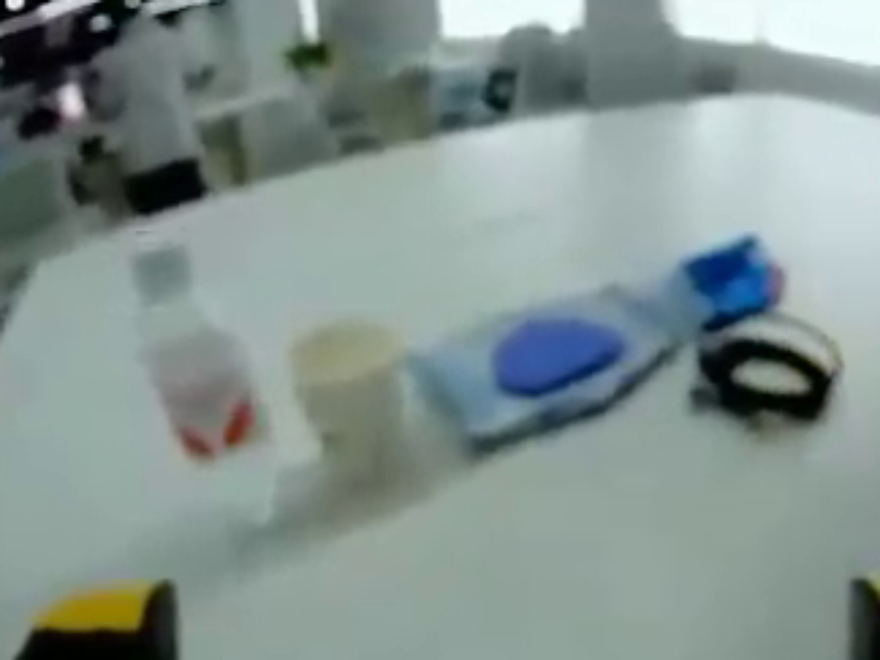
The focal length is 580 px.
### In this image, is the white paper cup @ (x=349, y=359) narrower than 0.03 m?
No.

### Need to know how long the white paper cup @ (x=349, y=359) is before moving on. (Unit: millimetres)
103 mm.

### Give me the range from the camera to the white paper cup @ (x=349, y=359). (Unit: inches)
13.1 in.

